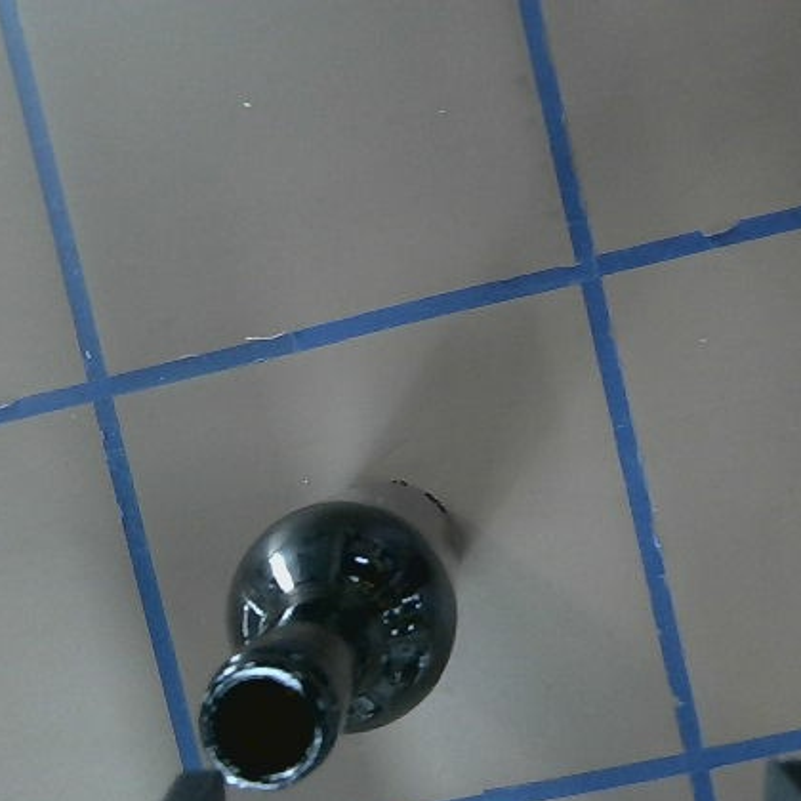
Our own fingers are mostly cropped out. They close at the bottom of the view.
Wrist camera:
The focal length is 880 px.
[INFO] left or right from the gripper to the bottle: Left
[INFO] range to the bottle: 250 mm
